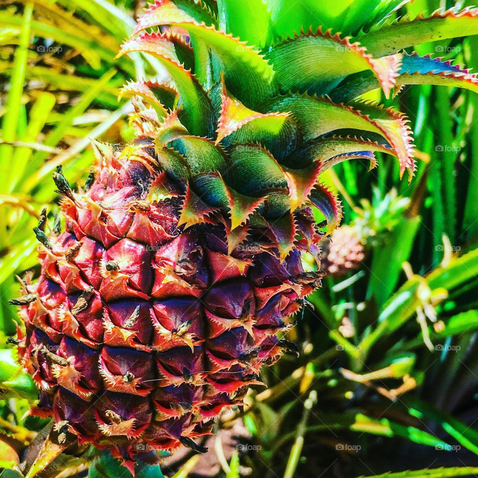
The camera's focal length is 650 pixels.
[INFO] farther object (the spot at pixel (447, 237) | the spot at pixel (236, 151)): The spot at pixel (447, 237)
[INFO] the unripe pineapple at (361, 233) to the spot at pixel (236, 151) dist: 316 millimetres
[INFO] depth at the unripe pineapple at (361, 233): 743 millimetres
